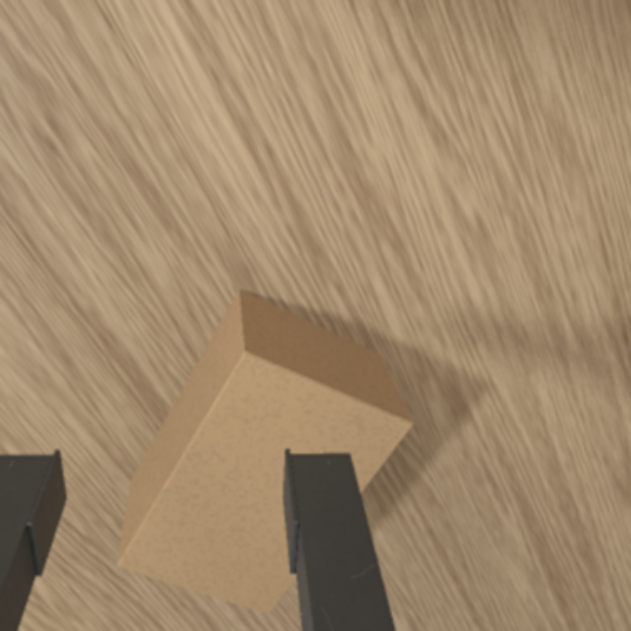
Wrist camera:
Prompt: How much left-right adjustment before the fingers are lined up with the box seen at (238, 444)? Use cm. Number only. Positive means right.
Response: 1.5

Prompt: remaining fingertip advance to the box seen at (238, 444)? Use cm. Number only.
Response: 9.8

